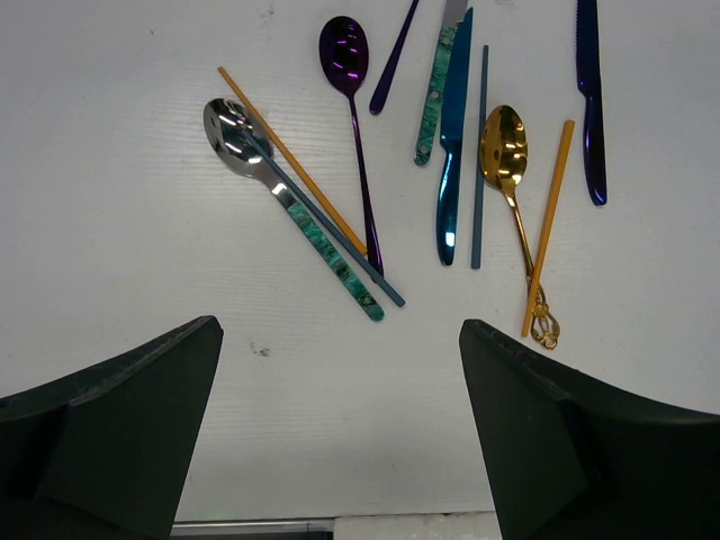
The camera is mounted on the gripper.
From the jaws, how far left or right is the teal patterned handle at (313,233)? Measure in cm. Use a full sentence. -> The off-center distance of the teal patterned handle at (313,233) from the gripper centerline is 2.9 centimeters left.
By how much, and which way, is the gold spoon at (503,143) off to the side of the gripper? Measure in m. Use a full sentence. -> In the left-right direction, the gold spoon at (503,143) is displaced from the claw by 0.119 meters right.
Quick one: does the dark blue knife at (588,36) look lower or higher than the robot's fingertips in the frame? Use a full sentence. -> In the frame, the dark blue knife at (588,36) appears higher than the robot's fingertips.
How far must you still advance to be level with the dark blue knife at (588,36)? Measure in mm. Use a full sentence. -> The dark blue knife at (588,36) lies ahead of the gripper tips, along the gripper axis, by 311 millimeters.
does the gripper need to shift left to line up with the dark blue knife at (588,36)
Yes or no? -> No
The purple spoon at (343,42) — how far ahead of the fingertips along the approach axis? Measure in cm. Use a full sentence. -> In the gripper's forward direction, the gap from the tips to the purple spoon at (343,42) measures 26.6 centimeters.
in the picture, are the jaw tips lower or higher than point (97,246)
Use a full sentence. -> The jaw tips are lower in the picture.
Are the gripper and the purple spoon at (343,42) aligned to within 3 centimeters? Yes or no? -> Yes
